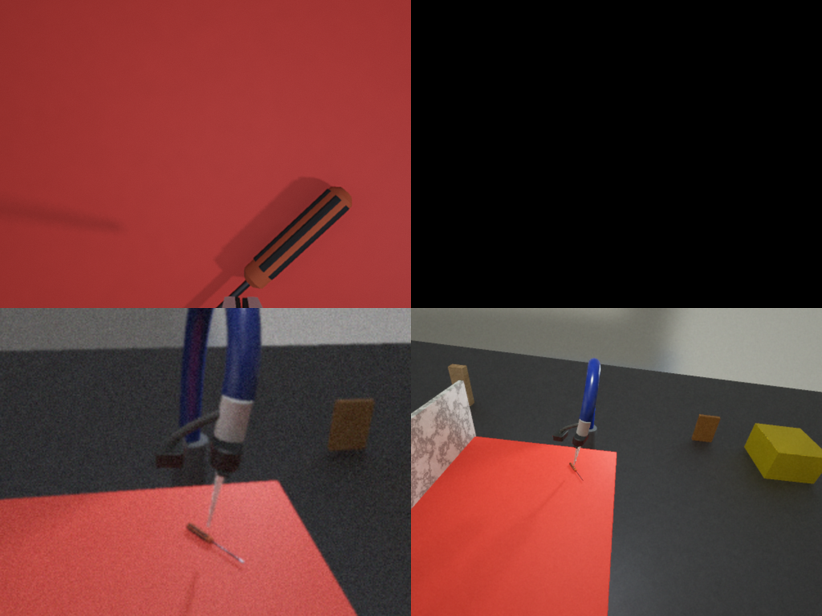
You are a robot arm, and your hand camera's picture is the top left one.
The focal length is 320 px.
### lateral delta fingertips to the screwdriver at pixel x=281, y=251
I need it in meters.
0.022 meters to the right, roughly.

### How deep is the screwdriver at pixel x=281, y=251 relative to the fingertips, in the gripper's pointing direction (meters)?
It's 0.031 meters.

